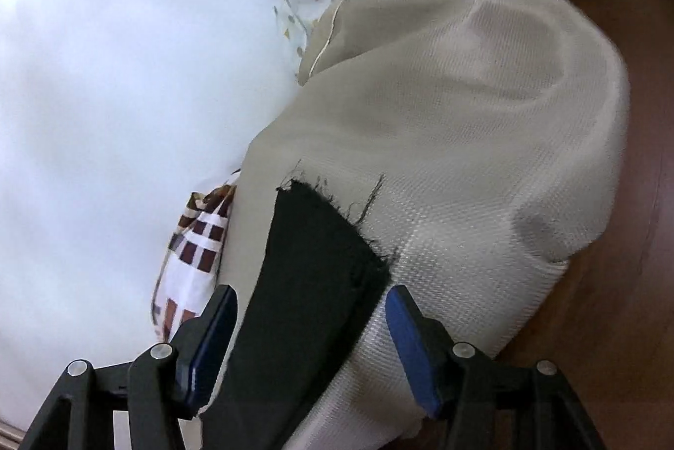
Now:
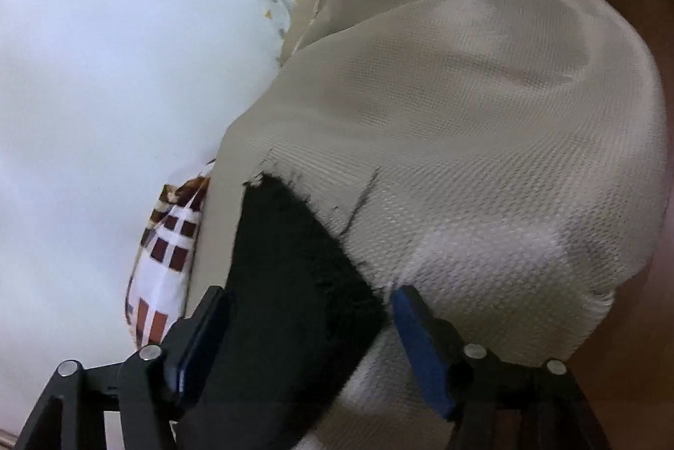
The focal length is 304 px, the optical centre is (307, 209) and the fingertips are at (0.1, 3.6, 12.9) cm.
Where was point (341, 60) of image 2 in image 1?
[356, 82]
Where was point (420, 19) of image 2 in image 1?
[425, 47]
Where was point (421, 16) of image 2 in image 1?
[426, 44]
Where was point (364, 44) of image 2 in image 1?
[377, 69]
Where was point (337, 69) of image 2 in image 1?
[354, 91]
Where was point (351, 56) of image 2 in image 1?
[366, 80]
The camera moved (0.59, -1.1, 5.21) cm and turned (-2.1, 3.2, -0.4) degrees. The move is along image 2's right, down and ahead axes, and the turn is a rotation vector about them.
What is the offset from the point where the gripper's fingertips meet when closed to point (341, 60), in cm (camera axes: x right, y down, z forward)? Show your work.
Same point in image 1: (356, 82)
Lens distortion: too large to triangulate
Depth by eye ≈ 30.2 cm
Right of the camera ≈ 3.8 cm
Down from the camera ≈ -16.2 cm
Offset = (right, down, depth) - fingertips = (3.8, -16.2, 30.2) - (0.1, 3.6, 12.9) = (3.7, -19.8, 17.3) cm
If I closed now, would that point be between the fingertips? no
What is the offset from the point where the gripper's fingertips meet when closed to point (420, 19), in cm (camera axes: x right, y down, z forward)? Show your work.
Same point in image 1: (425, 47)
Lens distortion: too large to triangulate
Depth by eye ≈ 22.3 cm
Right of the camera ≈ 10.4 cm
Down from the camera ≈ -17.4 cm
Offset = (right, down, depth) - fingertips = (10.4, -17.4, 22.3) - (0.1, 3.6, 12.9) = (10.3, -21.0, 9.4) cm
If I closed now, would that point be between the fingertips? no
